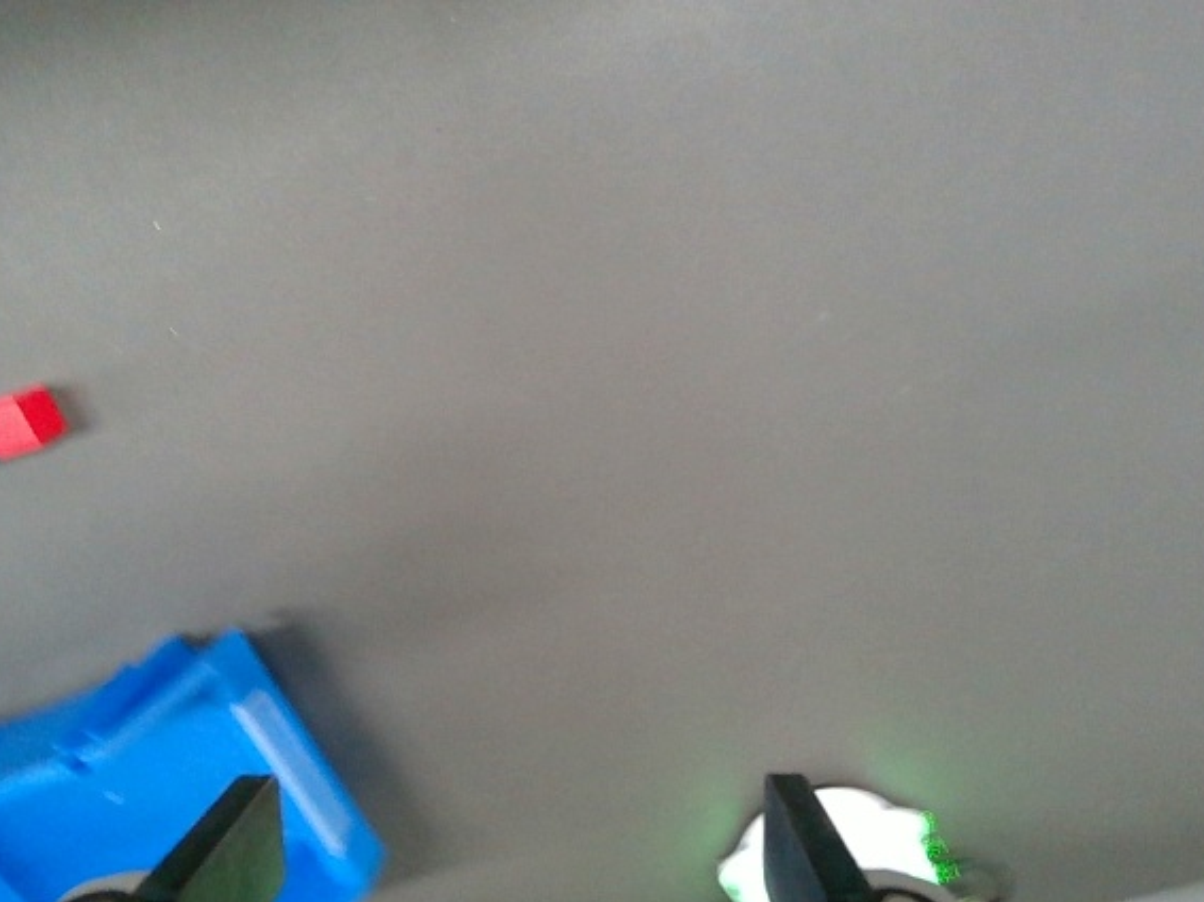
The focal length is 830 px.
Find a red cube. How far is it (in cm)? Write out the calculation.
Position in the image: (18, 424)
Opposite edges: (10, 397), (28, 451)
Apparent span = √((28 - 10)² + (451 - 397)²) = 57 px
Physical span ≈ 3.8 cm
Depth = focal length × physical span / apparent span = 830 × 3.8 / 57 = 55.3 cm
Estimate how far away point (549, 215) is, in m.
0.548
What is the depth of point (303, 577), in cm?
65.1
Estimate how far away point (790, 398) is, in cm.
60.6
